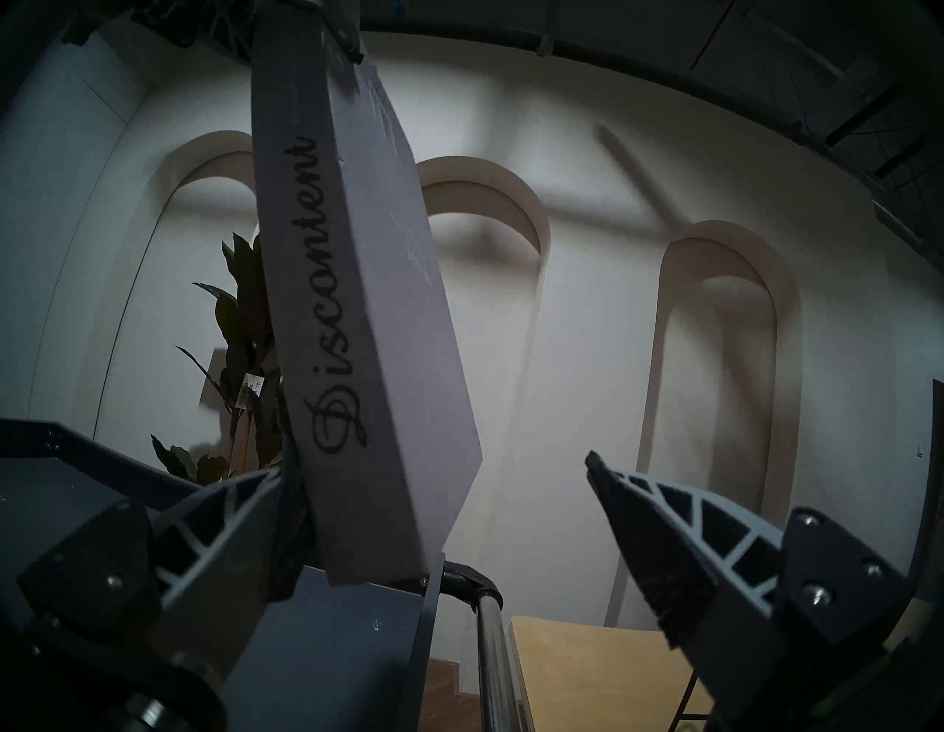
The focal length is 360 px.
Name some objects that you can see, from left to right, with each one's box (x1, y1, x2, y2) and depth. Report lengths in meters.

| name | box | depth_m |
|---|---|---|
| green leafy plant | [151, 233, 282, 486] | 1.166 |
| light wooden table | [511, 616, 712, 732] | 0.393 |

